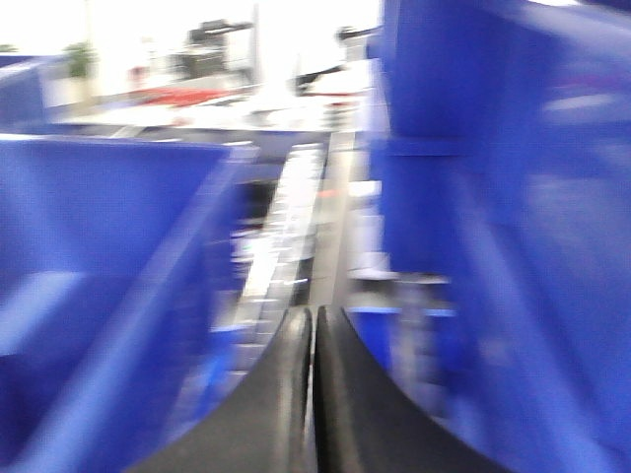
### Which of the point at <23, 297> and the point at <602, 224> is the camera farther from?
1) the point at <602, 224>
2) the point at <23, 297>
2

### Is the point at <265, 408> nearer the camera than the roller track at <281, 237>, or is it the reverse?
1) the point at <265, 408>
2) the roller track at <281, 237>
1

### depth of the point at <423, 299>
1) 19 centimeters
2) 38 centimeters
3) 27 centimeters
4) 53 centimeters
4

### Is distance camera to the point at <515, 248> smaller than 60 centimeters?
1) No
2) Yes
2

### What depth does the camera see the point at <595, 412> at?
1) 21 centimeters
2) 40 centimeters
1

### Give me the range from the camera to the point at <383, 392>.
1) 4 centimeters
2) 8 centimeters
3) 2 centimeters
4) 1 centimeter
2

